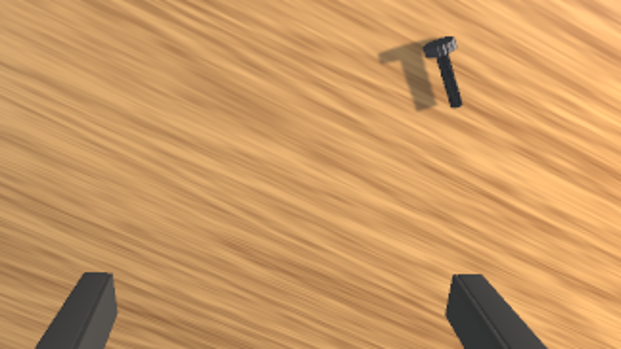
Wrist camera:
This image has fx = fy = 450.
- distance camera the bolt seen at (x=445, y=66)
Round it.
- Roughly 9 inches
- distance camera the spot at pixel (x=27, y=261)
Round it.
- Roughly 10 inches
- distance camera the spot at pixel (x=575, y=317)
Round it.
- Roughly 12 inches
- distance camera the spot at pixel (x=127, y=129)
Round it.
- Roughly 9 inches
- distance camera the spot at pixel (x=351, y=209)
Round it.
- Roughly 10 inches
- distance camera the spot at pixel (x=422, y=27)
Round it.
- Roughly 9 inches
